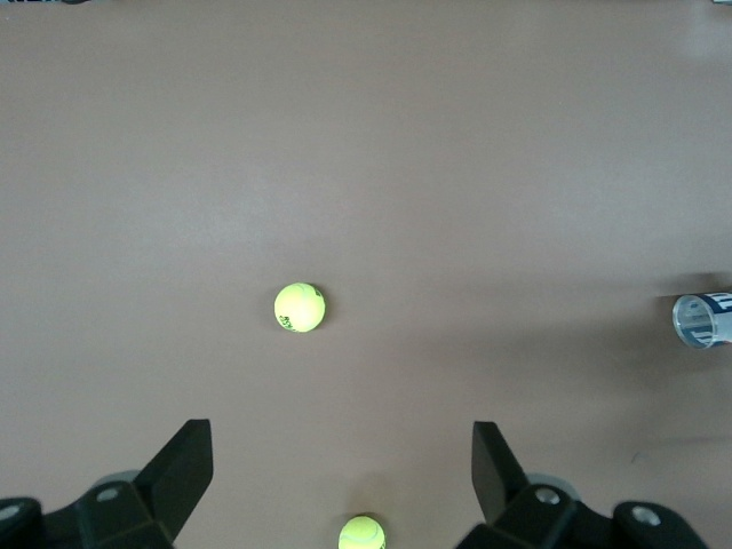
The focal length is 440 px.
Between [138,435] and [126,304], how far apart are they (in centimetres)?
19.9

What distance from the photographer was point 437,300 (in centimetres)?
64.3

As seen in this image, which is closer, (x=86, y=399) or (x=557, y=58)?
(x=557, y=58)

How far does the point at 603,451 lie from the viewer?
65.6cm

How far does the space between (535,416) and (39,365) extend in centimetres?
74.4

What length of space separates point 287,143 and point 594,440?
626 mm

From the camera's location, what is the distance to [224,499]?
670 mm

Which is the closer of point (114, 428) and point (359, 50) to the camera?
point (359, 50)

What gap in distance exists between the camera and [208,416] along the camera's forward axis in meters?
0.660

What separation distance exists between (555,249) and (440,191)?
185 millimetres

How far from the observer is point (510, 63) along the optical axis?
0.618 m

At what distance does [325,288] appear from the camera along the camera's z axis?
644 millimetres

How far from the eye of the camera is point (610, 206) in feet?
2.071

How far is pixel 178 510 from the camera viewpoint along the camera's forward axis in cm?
12.7

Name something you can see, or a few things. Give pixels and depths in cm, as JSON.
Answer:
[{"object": "can", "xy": [700, 321], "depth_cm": 60.3}]

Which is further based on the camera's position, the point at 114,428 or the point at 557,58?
the point at 114,428

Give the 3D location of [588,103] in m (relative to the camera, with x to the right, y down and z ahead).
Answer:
(0.309, -0.249, 0.621)

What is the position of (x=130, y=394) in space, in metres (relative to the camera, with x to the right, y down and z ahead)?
(-0.357, 0.172, 0.659)
